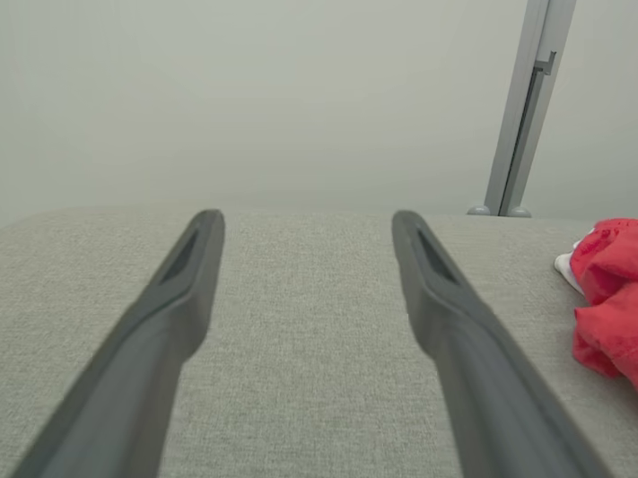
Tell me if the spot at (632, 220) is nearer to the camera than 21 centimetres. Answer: no
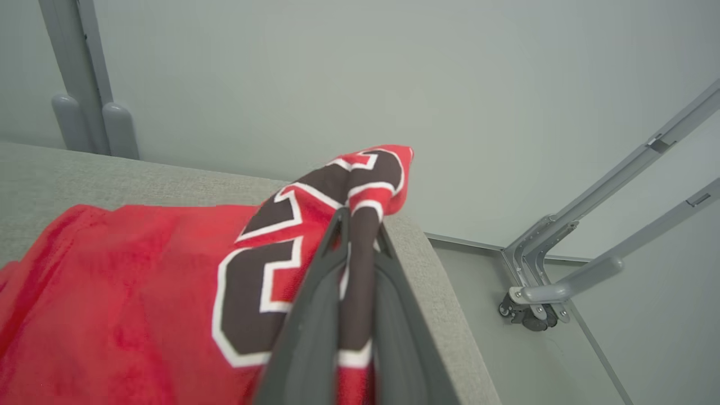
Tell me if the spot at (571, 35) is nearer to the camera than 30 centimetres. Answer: no
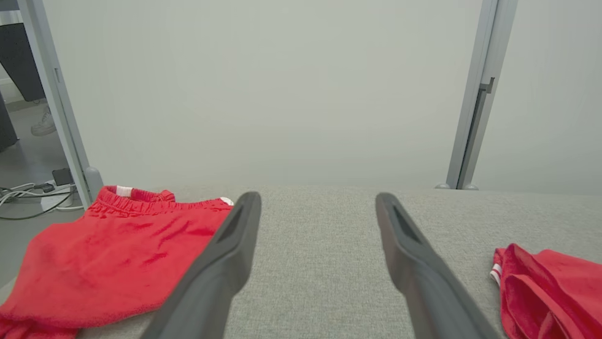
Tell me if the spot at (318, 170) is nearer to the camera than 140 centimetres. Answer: yes
